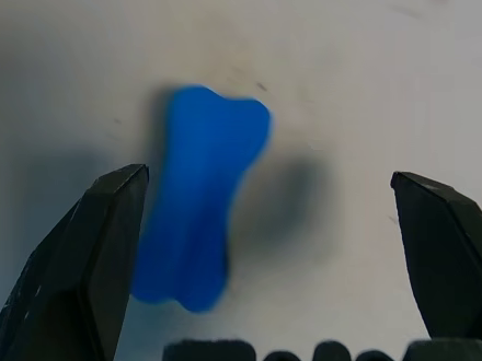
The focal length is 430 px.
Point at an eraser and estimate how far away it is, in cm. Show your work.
Location: (194, 207)
Edges: (168, 298), (221, 95)
Apparent size = sqrt((221 - 168)^2 + (298 - 95)^2) = 210 px
Physical size: about 6.4 cm
Distance from the camera = focal length * physical size / apparent size = 430 * 6.4 / 210 = 13.1 cm
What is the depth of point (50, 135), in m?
0.143
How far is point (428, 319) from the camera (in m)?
0.101
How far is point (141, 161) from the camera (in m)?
0.142
